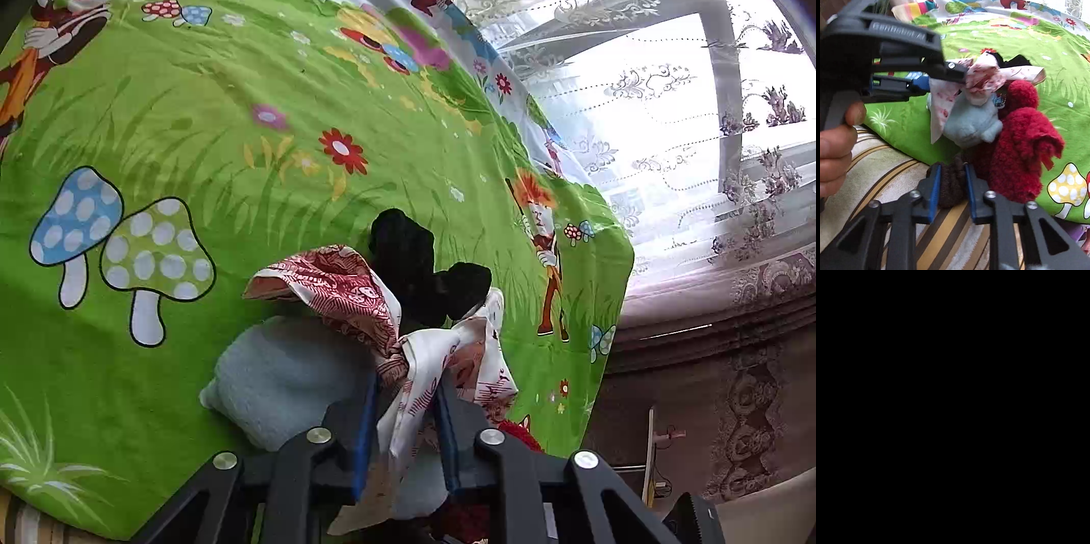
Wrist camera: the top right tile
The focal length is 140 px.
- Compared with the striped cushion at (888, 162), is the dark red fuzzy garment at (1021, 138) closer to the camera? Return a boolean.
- True
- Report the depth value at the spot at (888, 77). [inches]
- That's 5.0 inches.
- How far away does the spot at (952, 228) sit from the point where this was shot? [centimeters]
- Somewhere near 9.9 centimeters.
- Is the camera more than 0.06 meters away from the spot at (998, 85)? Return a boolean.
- True
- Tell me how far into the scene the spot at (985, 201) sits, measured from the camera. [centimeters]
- 7.4 centimeters from the camera.
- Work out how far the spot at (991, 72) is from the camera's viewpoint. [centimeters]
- About 11.6 centimeters from the camera.
